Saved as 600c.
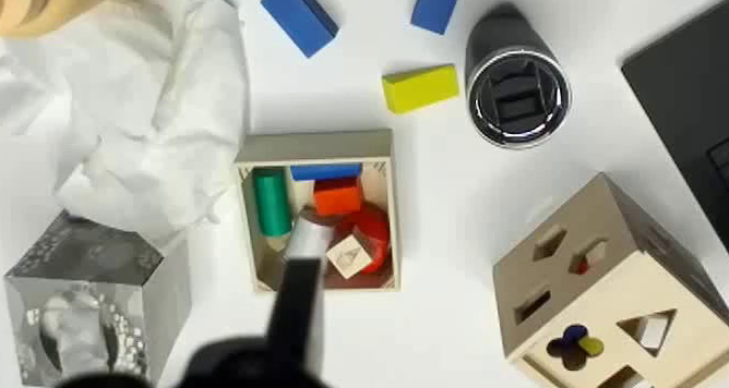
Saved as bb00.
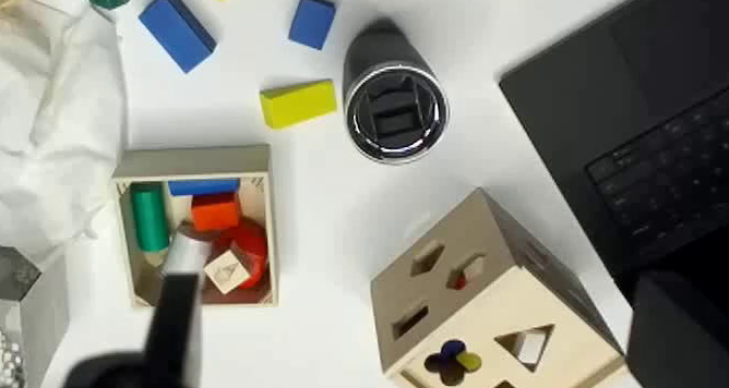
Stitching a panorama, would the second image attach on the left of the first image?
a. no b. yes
a
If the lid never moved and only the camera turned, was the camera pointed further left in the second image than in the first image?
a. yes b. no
b
